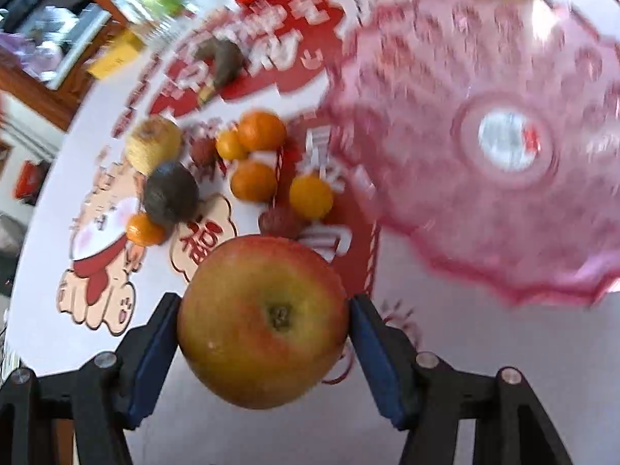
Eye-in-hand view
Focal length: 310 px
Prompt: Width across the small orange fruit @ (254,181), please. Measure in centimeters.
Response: 4.0 centimeters.

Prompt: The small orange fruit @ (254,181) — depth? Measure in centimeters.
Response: 25.3 centimeters.

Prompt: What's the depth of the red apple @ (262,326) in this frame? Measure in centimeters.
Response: 9.0 centimeters.

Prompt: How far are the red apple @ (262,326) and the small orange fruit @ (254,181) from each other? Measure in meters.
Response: 0.175 meters.

